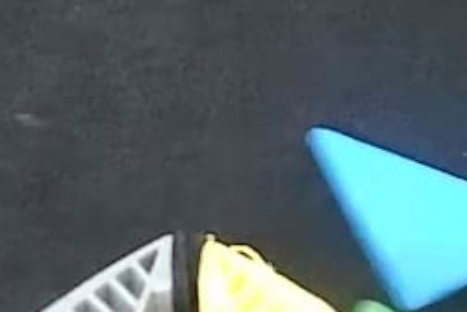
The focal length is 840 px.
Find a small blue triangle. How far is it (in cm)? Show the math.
Location: (434, 233)
Edge pixels: (397, 304), (446, 172)
Size in the image = sqrt((446 - 397)^2 + (304 - 172)^2) = 141 px
Real size: about 2.4 cm
Distance from the camera = focal length * real size / size in the image = 840 * 2.4 / 141 = 14.3 cm
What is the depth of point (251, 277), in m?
0.121
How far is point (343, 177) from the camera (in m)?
0.141
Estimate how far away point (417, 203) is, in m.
0.140
